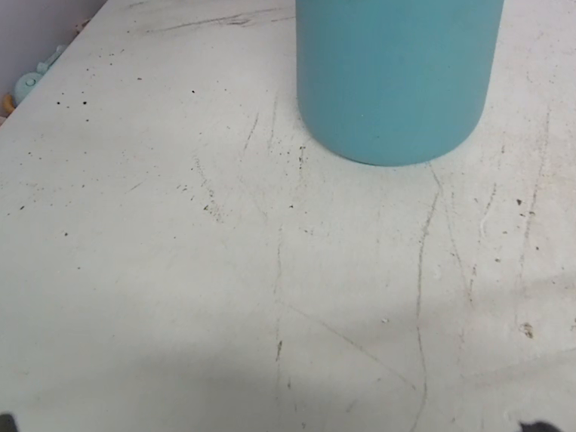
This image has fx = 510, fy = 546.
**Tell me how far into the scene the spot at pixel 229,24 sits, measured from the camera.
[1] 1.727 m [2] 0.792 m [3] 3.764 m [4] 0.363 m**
4

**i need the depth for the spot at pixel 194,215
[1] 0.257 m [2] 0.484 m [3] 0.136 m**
1

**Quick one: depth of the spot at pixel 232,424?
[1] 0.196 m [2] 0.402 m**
1

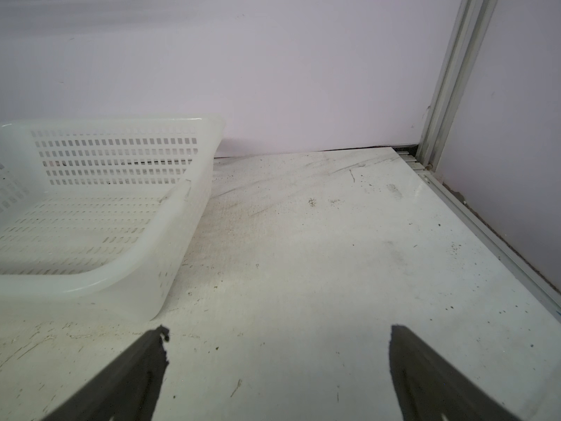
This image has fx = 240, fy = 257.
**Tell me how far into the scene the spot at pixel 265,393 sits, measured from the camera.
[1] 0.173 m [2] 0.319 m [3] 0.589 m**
1

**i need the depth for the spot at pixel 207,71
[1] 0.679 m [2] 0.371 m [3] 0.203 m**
2

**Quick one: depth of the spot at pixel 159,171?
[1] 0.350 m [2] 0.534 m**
1

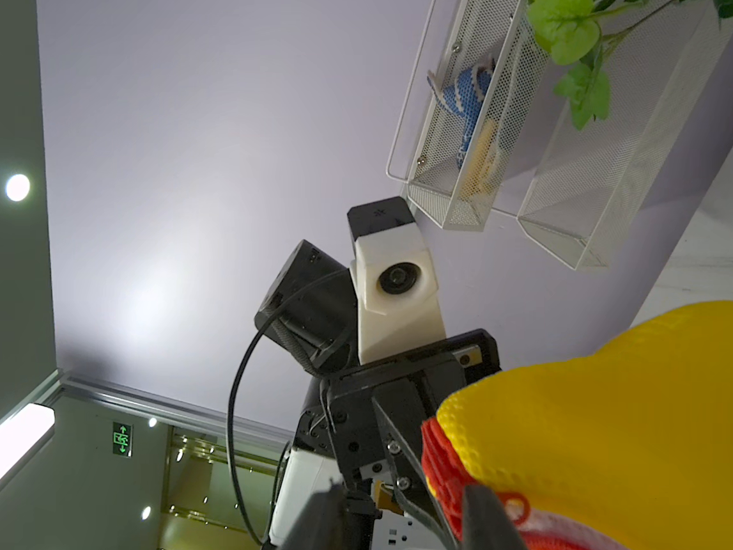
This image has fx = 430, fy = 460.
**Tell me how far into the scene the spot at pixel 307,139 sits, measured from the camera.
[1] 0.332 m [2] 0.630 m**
2

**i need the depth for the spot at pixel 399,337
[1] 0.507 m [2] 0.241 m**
2

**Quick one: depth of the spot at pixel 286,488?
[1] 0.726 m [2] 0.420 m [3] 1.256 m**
2

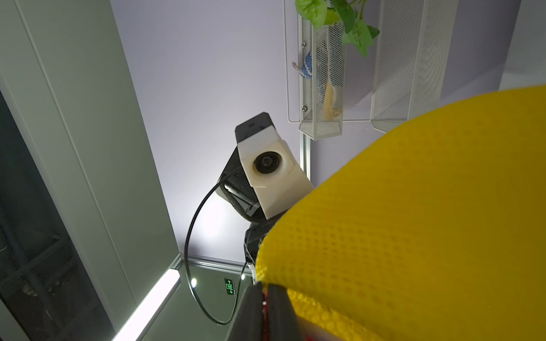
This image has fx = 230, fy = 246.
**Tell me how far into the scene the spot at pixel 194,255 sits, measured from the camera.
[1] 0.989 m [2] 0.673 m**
1

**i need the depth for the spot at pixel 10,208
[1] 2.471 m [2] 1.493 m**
2

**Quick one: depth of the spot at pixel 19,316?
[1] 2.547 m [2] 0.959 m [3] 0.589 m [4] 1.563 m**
4

